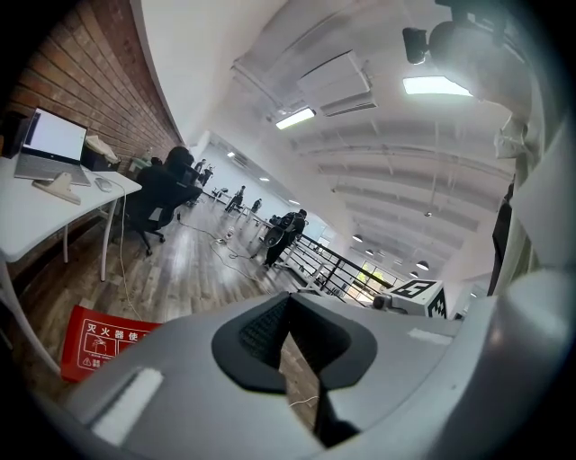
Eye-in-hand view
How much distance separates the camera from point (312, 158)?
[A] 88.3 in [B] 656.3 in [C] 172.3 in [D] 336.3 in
C
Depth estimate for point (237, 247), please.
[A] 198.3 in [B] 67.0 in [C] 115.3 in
C
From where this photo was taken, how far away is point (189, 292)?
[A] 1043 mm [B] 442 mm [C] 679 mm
A
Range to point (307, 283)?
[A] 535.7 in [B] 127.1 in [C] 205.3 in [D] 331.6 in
B
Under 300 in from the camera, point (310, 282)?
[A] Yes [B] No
A
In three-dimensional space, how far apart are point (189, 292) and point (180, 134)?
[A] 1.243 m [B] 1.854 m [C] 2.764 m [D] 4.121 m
C
